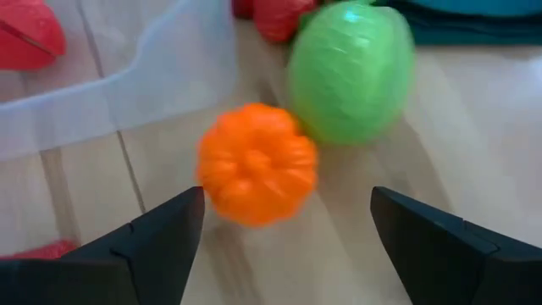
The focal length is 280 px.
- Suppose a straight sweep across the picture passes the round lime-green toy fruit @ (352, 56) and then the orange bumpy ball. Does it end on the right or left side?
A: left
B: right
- A: left
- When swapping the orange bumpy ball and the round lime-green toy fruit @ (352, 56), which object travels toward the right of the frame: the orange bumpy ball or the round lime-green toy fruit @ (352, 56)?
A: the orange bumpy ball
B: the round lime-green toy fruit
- A: the orange bumpy ball
